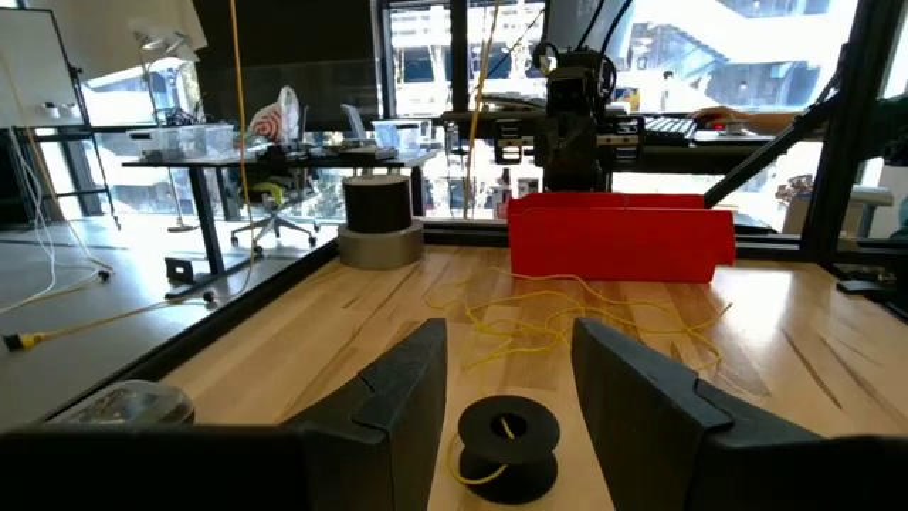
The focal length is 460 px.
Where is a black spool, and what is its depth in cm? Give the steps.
Position in the image: (493, 449)
Edges: (463, 450), (552, 450)
Size in pixels = 552 - 463 = 89 px
Physical size ≈ 5.6 cm
Distance = focal length · physical size / size in pixels = 460 · 5.6 / 89 = 28.9 cm
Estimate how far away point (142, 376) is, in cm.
41.1
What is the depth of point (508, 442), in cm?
29.5
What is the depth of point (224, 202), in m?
3.392
